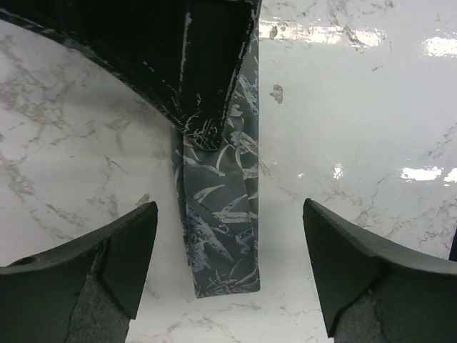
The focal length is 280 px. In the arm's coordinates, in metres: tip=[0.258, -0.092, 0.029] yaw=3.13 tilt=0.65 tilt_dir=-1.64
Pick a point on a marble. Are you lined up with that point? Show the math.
Marble: pixel (358, 78)
Where the gripper would land if it went straight down: (229, 205)
Offset right in the image ≈ 0.079 m
Offset up in the image ≈ 0.069 m
Image right, in the arm's axes = (cos(yaw), sin(yaw)) = (cos(3.13), sin(3.13)) = (-1.000, 0.012)
Image up, in the arm's axes = (-sin(yaw), cos(yaw)) = (-0.012, -1.000)
Move = offset right × image right + offset up × image up = 0.079 × (-1.000, 0.012) + 0.069 × (-0.012, -1.000) = (-0.080, -0.068) m
New position = tip + move = (0.258, -0.092) + (-0.080, -0.068) = (0.178, -0.160) m
Distance to move = √((-0.080)² + (-0.068)²) = 0.105 m
Lined up (within 0.02 m)? 0.105 ≥ 0.02, so no
